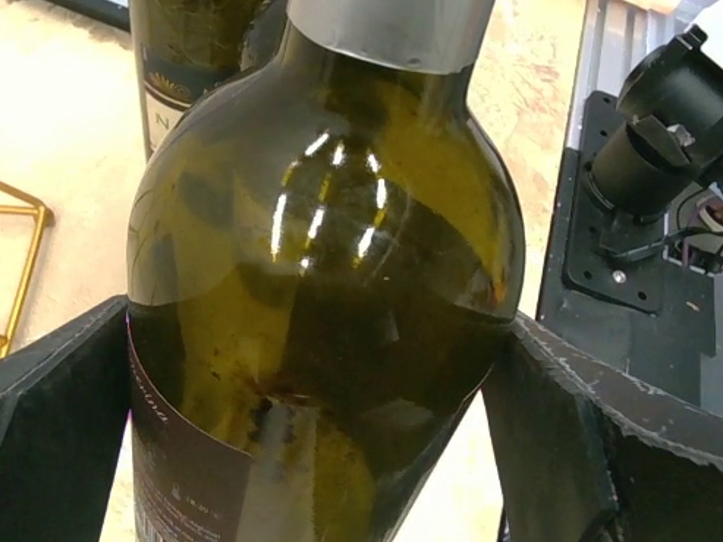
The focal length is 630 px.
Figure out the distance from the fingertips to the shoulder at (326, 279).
5cm
